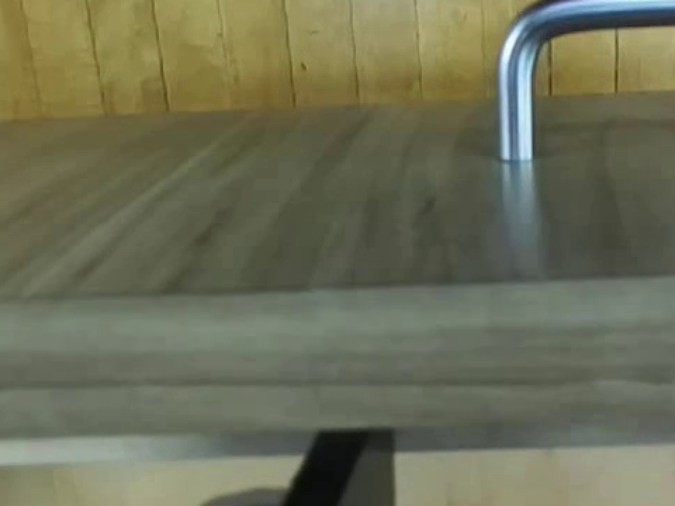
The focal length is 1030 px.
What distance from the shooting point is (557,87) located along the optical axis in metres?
0.903

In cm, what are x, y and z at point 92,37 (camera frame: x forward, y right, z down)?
(95.0, -21.3, -19.0)

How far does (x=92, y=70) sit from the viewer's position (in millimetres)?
959

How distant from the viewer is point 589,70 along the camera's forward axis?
0.895 metres

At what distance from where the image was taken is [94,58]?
0.955 meters

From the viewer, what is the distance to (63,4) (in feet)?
3.104

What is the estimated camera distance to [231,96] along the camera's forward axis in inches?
37.28

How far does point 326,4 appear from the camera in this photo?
0.912m

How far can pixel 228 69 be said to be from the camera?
0.940m

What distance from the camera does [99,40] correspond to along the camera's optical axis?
3.115ft
